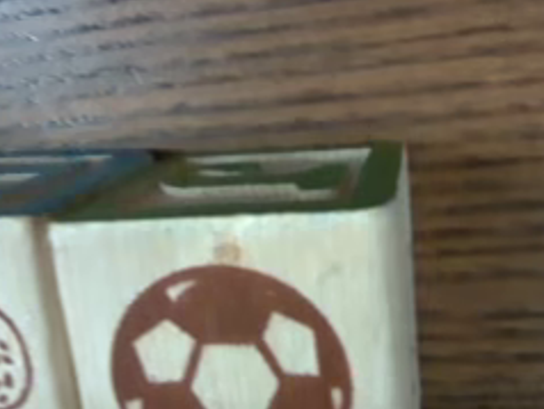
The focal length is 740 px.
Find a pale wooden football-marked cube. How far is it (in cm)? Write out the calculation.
Position in the image: (236, 257)
Endpoints: (74, 357), (414, 337)
Size in the image = sqrt((414 - 74)^2 + (357 - 337)^2) = 341 px
Real size: about 3.0 cm
Depth = focal length * real size / size in the image = 740 * 3.0 / 341 = 6.5 cm
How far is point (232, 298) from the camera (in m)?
0.06
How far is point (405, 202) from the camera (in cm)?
6.9
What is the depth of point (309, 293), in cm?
6.0
